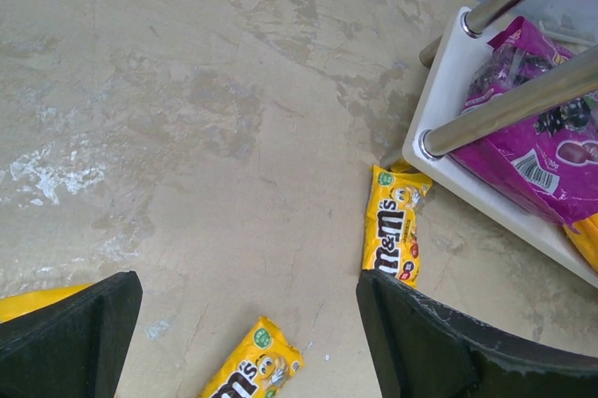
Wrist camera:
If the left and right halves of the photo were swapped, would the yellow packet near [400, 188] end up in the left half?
Yes.

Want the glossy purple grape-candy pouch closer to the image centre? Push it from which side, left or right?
Right.

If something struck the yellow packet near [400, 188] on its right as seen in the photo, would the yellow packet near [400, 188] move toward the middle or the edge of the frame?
The middle.

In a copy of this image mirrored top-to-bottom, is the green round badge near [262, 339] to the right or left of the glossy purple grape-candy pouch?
Left.

